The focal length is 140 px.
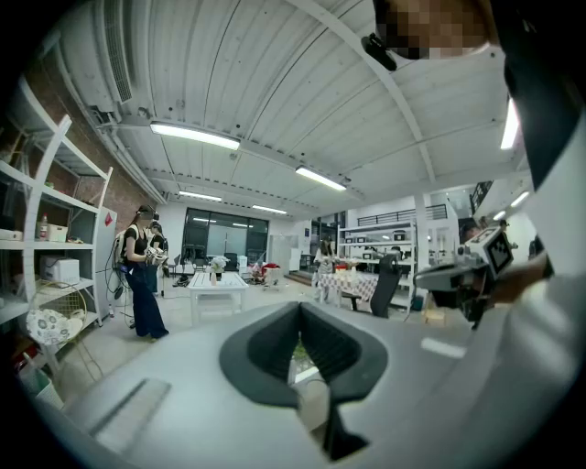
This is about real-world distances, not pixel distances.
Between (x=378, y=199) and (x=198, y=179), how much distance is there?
16.150ft

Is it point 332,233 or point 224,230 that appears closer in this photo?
point 224,230

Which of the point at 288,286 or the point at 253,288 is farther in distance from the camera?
the point at 288,286

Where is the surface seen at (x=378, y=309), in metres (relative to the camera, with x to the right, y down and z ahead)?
(0.834, 0.760, 1.176)

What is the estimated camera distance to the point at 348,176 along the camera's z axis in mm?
2872

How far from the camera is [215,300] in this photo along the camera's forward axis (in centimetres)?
131.3

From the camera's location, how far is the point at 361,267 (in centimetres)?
476.1

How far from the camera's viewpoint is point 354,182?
3.110 metres

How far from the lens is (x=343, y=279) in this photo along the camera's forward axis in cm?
209.5

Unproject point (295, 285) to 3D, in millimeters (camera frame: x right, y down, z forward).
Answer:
(-26, 1707, 4434)

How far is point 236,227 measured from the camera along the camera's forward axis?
4.732m

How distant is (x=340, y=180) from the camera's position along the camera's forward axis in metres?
3.081

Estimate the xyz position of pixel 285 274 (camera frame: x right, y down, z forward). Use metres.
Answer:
(-0.431, 1.597, 5.340)

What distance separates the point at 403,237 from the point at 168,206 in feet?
22.478

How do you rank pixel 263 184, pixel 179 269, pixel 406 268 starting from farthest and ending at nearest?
1. pixel 179 269
2. pixel 263 184
3. pixel 406 268

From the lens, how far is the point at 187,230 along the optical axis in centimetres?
404.8

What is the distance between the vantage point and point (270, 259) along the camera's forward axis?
16.764 feet

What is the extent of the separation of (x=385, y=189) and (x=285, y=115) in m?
3.107

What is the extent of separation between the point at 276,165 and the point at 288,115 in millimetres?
1212

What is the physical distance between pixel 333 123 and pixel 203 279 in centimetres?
259.0

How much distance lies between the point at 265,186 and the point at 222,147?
1.633m

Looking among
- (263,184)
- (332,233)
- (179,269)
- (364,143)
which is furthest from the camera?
(332,233)
